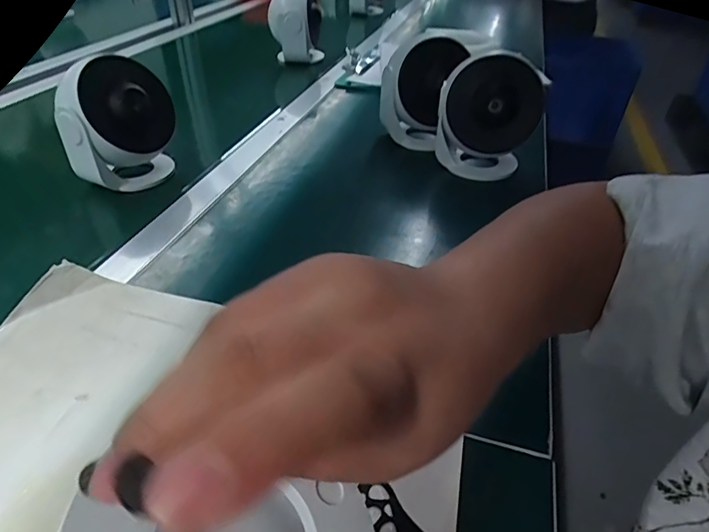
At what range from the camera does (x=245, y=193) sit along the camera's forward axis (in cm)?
54.1

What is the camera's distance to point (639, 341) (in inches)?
9.72

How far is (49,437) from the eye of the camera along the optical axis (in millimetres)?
301

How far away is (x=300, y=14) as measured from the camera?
35.55 inches

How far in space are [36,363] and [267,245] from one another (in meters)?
0.22

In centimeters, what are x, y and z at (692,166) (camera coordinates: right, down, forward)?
(142.2, -41.6, 202.8)

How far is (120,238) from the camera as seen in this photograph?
1.850 feet

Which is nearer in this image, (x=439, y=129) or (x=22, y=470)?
(x=22, y=470)

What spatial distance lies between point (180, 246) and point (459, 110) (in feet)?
1.09

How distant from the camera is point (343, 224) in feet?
1.67

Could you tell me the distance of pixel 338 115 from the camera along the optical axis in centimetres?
72.0

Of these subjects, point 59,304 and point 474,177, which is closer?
point 59,304

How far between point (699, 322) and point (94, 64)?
56.7 centimetres

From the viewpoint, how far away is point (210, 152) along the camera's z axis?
137.7cm

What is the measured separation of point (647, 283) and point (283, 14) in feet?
2.84

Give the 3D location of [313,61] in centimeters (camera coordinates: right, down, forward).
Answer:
(-8.5, -42.2, 99.9)

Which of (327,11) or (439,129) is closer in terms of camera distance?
(439,129)

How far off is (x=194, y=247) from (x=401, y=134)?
326 millimetres

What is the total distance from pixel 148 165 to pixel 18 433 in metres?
0.38

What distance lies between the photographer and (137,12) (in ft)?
5.38

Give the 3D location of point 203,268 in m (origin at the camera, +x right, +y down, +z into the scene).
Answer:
(-0.137, 0.002, 0.438)

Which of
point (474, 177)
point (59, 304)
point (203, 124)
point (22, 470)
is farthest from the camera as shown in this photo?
point (203, 124)

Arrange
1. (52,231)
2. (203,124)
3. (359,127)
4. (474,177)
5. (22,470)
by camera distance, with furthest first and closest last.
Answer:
(203,124)
(359,127)
(474,177)
(52,231)
(22,470)
